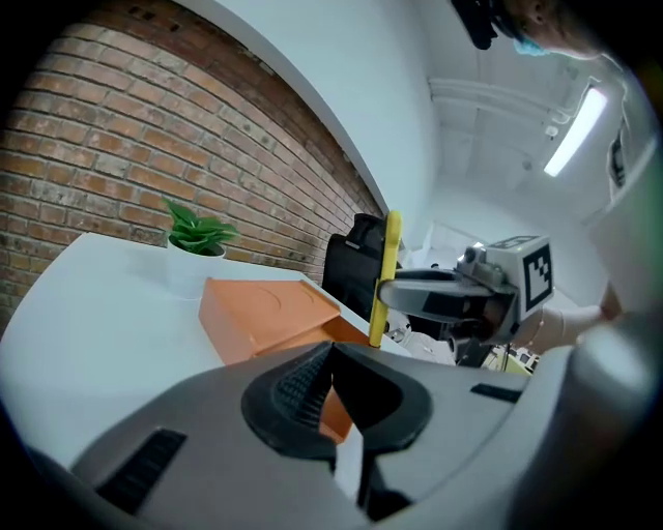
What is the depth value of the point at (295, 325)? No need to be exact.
23 centimetres.
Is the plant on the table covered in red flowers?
No, it only has green leaves.
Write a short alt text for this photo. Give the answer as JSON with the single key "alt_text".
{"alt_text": "Fisheye view from a gripper of a white table with an orange object and a potted green plant, beside a brick wall, with another gripper nearby holding a yellow item."}
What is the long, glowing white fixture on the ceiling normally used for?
Lighting the room.
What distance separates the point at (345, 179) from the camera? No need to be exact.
90 centimetres.
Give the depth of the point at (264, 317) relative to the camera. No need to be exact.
20 centimetres.
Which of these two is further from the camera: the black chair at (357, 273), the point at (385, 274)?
The black chair.
